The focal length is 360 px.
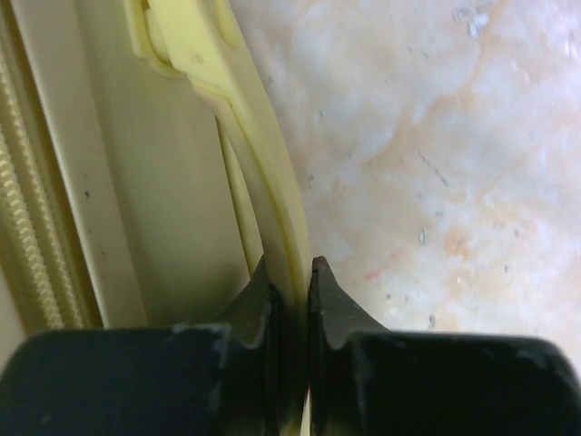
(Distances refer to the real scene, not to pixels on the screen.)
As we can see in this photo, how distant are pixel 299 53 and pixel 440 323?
140mm

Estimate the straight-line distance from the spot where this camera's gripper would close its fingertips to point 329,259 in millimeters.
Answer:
35

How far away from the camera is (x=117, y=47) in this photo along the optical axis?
10.5 cm

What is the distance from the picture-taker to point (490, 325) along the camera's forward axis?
0.158 m

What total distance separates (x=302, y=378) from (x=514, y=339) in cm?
8.7

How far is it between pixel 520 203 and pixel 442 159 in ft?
0.113

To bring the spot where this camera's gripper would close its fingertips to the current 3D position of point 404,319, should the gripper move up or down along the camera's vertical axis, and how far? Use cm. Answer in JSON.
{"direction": "down", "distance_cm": 3.0}

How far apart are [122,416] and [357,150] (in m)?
0.143

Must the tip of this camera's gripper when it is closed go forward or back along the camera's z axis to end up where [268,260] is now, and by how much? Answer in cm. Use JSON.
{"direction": "back", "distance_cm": 4.4}

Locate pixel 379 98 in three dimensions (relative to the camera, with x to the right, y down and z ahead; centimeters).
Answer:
(3.5, -5.0, 14.8)

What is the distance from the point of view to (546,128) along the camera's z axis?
0.421 ft

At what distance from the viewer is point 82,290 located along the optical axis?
9.7 centimetres

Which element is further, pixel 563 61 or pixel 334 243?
pixel 334 243

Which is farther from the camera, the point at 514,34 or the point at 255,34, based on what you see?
the point at 255,34

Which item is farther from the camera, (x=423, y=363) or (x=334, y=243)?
(x=334, y=243)

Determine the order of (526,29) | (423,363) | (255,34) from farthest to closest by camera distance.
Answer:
(255,34) → (526,29) → (423,363)

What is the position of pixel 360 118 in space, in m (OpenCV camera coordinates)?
(0.028, -0.043, 0.153)

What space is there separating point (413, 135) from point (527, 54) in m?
0.047

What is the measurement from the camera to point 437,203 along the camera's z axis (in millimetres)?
151

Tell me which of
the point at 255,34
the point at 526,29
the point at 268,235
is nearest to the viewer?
the point at 268,235

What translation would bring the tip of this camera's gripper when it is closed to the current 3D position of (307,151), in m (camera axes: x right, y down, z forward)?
(0.005, -0.051, 0.018)

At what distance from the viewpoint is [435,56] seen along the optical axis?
0.444 ft

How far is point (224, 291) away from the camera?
0.137 metres

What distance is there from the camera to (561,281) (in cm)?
14.1

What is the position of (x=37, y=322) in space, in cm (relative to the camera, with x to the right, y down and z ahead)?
(-6.7, 2.7, 9.1)

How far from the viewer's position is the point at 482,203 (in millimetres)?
145

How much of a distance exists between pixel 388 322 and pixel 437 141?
0.091m
